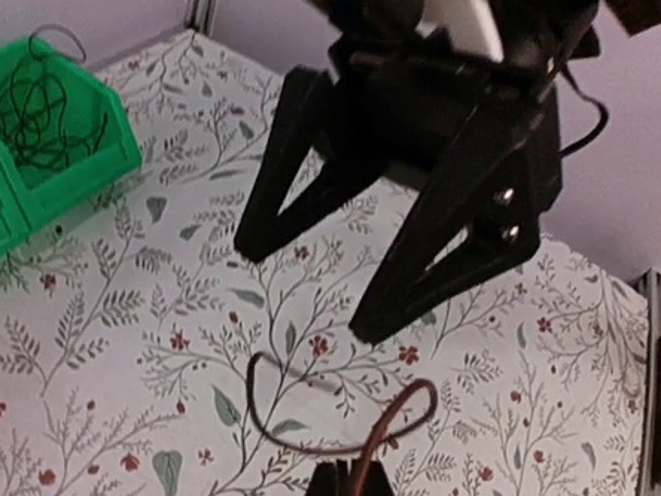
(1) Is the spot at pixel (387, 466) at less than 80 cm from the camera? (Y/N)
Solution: Y
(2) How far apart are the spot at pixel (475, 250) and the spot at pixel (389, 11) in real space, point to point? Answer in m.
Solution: around 0.089 m
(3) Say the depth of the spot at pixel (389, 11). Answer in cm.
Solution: around 13.6 cm
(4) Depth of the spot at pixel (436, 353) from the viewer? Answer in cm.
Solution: around 41.5 cm
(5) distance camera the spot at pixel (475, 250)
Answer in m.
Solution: around 0.178 m
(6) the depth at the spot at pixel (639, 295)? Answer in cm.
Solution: around 55.2 cm
